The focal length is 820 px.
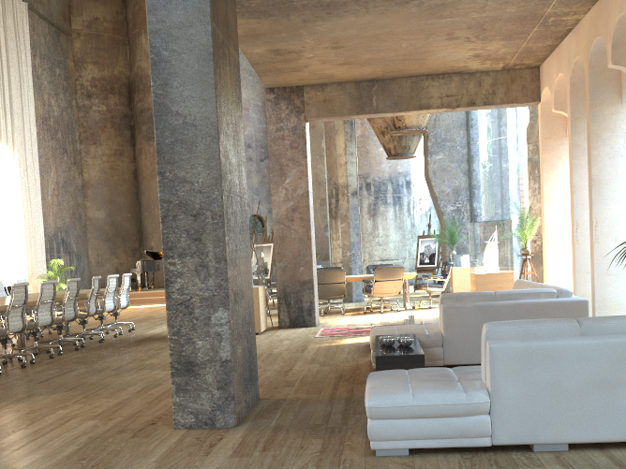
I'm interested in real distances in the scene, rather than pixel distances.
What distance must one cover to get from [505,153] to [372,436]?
2455 cm

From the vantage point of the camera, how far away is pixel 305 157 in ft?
43.7

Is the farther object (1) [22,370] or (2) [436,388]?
(1) [22,370]

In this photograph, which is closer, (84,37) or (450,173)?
(450,173)

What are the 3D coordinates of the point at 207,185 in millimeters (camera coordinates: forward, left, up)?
(5636, 717, 326)

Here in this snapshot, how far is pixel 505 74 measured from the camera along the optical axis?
13119mm

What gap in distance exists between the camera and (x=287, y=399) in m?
6.60

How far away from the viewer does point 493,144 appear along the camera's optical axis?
149 ft

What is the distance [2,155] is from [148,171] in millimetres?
7056

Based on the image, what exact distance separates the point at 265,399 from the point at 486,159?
5251 cm

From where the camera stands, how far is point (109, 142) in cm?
2816

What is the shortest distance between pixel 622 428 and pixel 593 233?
19.9 feet

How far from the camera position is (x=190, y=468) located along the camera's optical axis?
4.50 m

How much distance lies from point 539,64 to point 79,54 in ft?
62.1

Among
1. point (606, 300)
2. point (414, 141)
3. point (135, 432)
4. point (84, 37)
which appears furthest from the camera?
point (84, 37)

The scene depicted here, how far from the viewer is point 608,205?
10172 millimetres

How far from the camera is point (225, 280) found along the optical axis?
5.62 metres

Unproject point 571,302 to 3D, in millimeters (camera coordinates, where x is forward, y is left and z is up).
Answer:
(7717, -2405, -644)

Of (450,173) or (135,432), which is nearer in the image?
(135,432)

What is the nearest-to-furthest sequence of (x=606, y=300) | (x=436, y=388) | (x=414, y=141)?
(x=436, y=388)
(x=606, y=300)
(x=414, y=141)

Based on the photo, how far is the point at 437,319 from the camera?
1341 cm

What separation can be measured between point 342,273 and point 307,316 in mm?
2268

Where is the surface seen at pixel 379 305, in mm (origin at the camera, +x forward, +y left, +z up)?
(15672, -1258, -1364)
